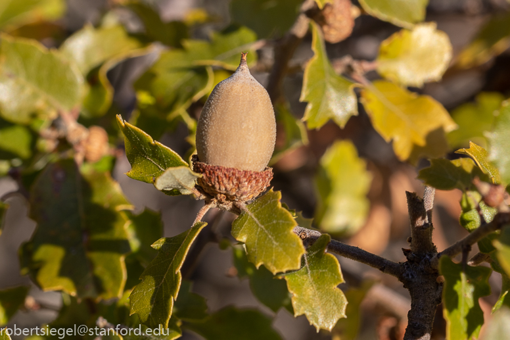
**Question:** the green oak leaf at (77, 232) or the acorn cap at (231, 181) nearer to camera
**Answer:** The acorn cap.

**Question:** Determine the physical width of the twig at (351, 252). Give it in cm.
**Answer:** 0.2 cm.

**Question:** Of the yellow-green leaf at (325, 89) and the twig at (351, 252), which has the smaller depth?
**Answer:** The twig.

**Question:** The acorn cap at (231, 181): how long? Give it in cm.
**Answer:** 1.2 cm.

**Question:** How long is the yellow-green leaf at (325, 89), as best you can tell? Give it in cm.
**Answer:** 2.1 cm.

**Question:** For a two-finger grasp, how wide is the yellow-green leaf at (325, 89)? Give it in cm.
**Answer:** 1.1 cm.

